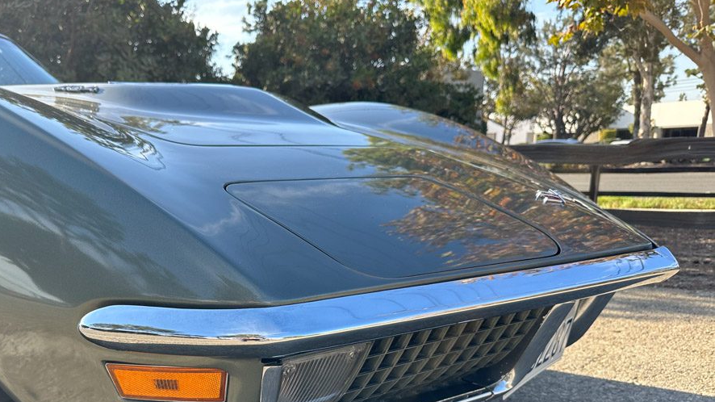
* **the amber side marker light located at 169,383 depth value:** 1.50 m
